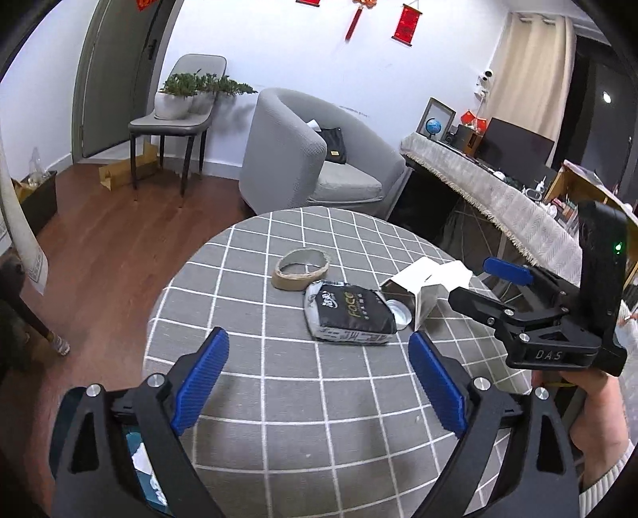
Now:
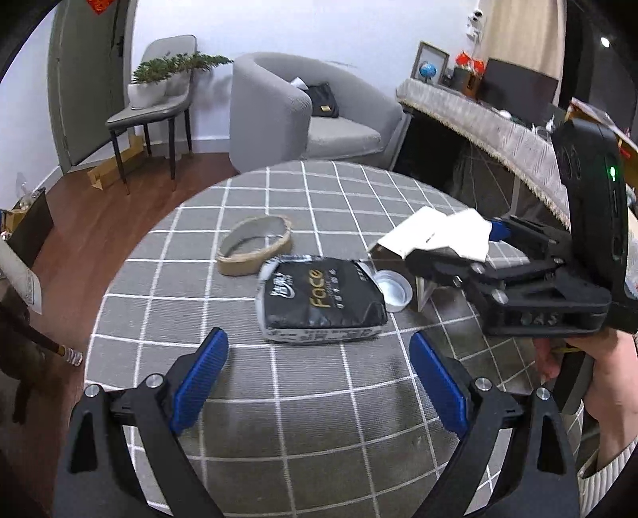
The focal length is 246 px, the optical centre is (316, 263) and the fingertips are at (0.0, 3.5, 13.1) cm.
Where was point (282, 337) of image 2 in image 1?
[328, 335]
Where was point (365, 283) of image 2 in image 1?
[381, 305]
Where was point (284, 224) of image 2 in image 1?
[324, 257]
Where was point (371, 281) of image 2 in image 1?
[385, 305]
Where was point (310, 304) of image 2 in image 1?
[348, 313]
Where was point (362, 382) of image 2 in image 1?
[377, 373]
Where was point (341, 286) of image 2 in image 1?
[366, 305]
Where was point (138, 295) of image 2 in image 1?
[202, 292]
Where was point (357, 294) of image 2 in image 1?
[377, 312]
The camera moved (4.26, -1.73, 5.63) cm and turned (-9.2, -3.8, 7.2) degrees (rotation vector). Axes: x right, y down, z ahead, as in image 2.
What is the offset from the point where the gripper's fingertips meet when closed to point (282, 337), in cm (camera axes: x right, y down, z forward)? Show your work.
Same point in image 1: (328, 335)
Lens distortion: small
With the camera's turn undone = (328, 335) rotated by (9.2, 3.8, -7.2) degrees = (350, 291)
Disparity in x = 350 - 282 = 68 px
Pixels from centre = 350 - 316 = 34 px
Depth = (focal length * move right - pixels from centre * move ahead) / disparity = (246 * 4.26 - 34 * 5.63) / 68 = (1047.96 - 191.42) / 68 = 856.54 / 68 = 12.6 cm
Right of the camera = (x - centre x) * depth / focal length = (282 - 316) * 12.6 / 246 = -1.7 cm
Down from the camera = (y - centre y) * depth / focal length = (337 - 263) * 12.6 / 246 = 3.8 cm
From the fingertips = (right, down, depth) - fingertips = (-1.7, 3.8, 12.6) - (0.0, 3.5, 13.1) = (-1.7, 0.3, -0.5) cm
Between the fingers? yes
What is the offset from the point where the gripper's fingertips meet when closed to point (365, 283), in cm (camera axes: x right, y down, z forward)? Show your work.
Same point in image 1: (381, 305)
Lens distortion: too large to triangulate
Depth: about 15.0 cm
Right of the camera = (x - centre x) * depth / focal length = (365 - 316) * 15.0 / 246 = 3.0 cm
Down from the camera = (y - centre y) * depth / focal length = (283 - 263) * 15.0 / 246 = 1.2 cm
From the fingertips = (right, down, depth) - fingertips = (3.0, 1.2, 15.0) - (0.0, 3.5, 13.1) = (3.0, -2.3, 1.9) cm
Between the fingers? no
